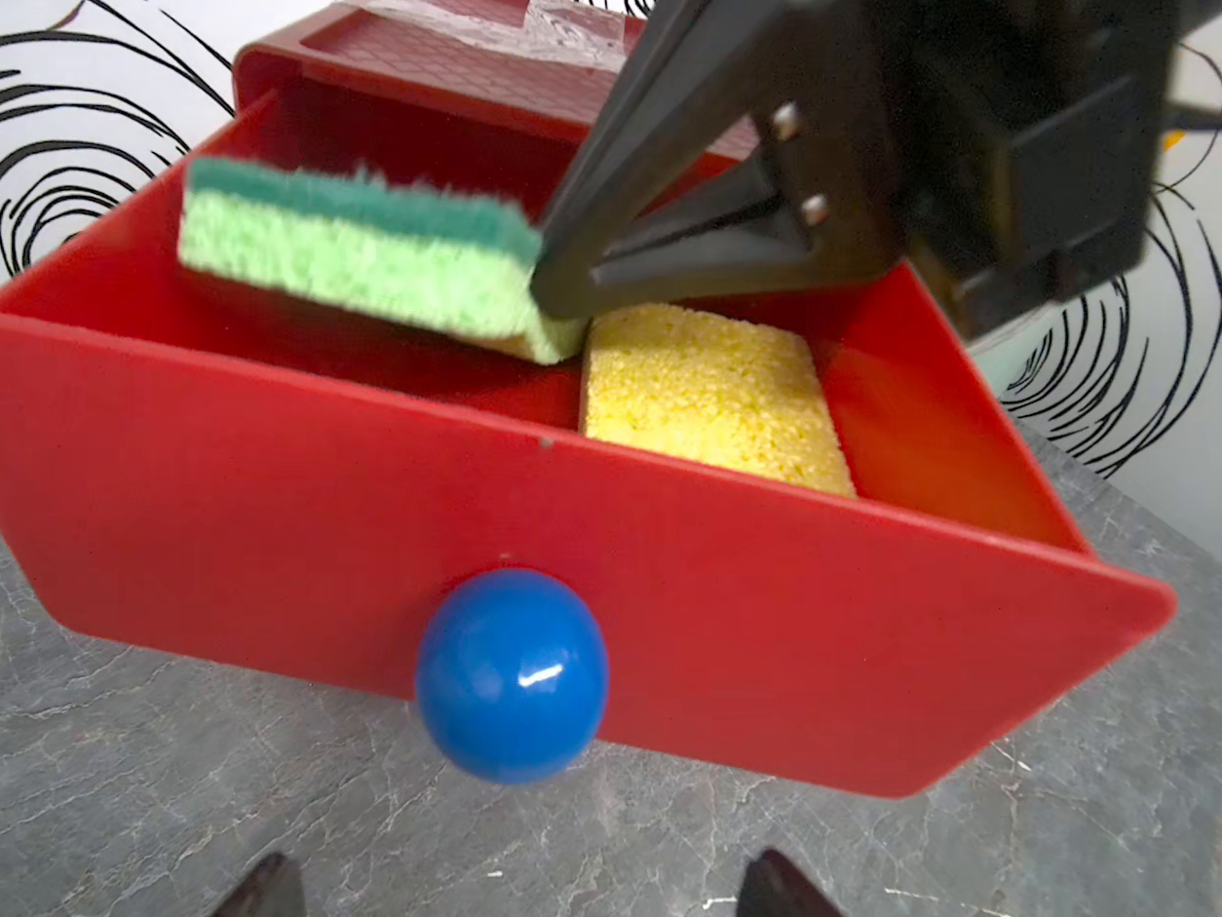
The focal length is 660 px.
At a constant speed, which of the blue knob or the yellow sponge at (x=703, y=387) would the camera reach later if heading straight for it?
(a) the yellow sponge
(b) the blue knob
a
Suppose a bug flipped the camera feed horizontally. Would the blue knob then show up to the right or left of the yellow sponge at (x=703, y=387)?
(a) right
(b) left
a
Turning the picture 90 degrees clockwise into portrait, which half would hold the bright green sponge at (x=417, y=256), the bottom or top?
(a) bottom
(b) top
b
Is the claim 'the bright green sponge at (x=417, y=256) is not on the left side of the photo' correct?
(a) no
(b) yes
a
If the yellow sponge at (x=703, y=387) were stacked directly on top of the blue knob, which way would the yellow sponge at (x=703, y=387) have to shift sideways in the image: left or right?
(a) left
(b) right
a
